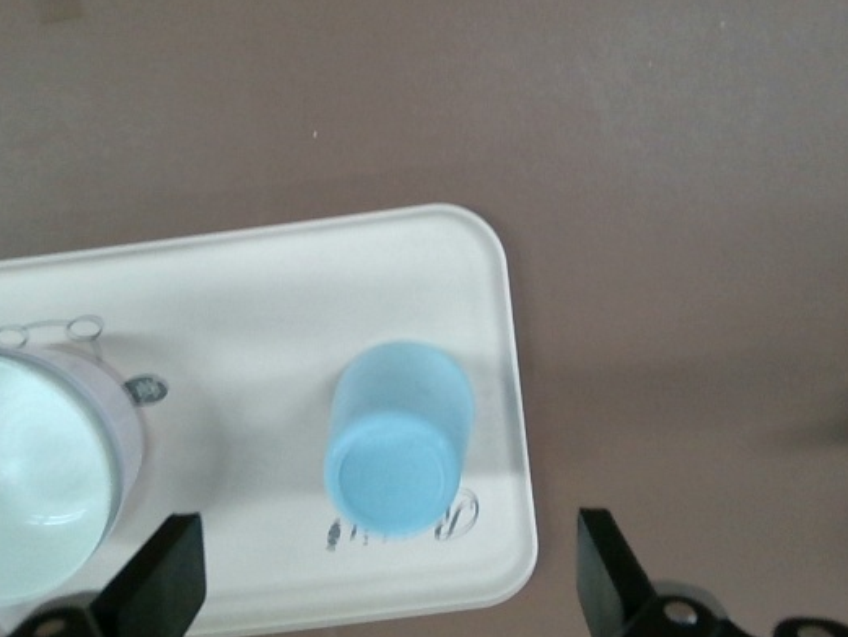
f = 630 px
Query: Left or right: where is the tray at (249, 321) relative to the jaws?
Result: Left
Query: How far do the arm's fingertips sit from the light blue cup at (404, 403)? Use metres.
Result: Approximately 0.102 metres
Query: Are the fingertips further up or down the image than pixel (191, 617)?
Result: Up
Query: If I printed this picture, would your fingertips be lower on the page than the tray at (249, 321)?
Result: Yes
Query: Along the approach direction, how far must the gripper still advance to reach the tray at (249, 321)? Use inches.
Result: Approximately 6.7 inches
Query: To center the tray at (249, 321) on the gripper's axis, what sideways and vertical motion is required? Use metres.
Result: 0.086 metres to the left / 0.028 metres up
